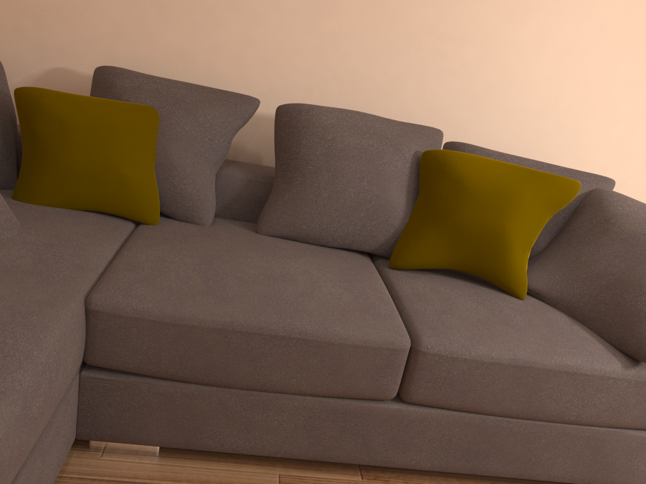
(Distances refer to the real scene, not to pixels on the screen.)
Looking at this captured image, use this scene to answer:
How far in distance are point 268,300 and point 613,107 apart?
2.35 m

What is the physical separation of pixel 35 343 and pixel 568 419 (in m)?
1.66

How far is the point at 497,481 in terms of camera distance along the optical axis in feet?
6.75

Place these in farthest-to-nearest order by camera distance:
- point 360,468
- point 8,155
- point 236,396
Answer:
point 8,155 → point 360,468 → point 236,396

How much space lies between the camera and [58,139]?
2181mm

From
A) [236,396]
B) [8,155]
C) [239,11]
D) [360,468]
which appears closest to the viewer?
[236,396]

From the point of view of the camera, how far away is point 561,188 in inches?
89.3

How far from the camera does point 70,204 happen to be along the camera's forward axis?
2.20m

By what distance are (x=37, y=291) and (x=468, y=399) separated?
4.45 ft

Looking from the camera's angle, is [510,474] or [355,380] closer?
[355,380]

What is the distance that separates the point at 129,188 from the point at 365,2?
147cm

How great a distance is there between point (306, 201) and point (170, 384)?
37.6 inches

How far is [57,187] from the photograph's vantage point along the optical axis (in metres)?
2.17

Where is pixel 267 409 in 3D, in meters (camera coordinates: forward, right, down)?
(1.81, -0.18, 0.53)

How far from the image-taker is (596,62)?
9.79ft

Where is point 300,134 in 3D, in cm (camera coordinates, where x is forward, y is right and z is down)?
(242, -10, -46)

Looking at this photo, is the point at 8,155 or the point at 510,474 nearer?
the point at 510,474

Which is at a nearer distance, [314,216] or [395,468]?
[395,468]

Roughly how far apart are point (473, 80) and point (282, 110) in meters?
1.10

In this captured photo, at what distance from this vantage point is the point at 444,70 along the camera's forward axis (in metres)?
2.92

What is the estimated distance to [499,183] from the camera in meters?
2.26

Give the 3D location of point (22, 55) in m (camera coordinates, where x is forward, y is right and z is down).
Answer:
(2.71, -1.44, -0.89)

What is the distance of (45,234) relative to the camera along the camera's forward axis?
1.91m
